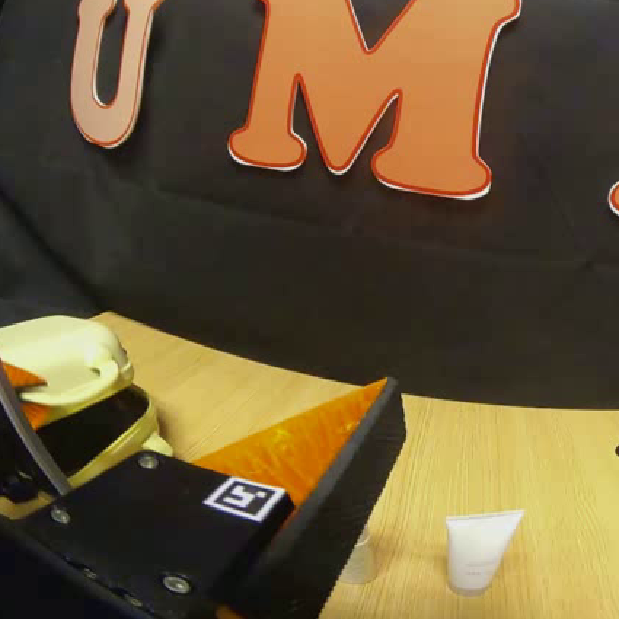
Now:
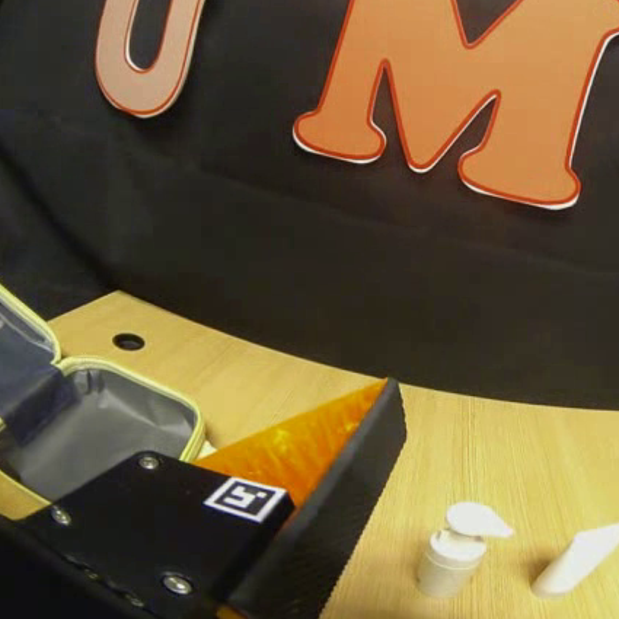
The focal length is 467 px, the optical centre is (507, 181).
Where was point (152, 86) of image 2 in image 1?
[114, 119]
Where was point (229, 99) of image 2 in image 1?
[177, 124]
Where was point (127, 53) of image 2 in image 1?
[94, 91]
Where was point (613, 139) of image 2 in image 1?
[521, 124]
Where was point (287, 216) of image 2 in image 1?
[234, 226]
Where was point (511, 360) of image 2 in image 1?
[460, 356]
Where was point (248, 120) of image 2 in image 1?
[196, 141]
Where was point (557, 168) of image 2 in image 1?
[465, 158]
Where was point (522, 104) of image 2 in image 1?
[423, 99]
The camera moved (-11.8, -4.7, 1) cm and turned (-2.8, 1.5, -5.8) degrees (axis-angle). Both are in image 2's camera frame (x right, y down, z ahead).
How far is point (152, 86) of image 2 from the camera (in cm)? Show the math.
Same point in image 1: (114, 119)
Lens distortion: too large to triangulate
Depth ≈ 49.9 cm
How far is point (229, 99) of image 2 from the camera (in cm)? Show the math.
Same point in image 1: (177, 124)
Lens distortion: too large to triangulate
Depth ≈ 51.7 cm
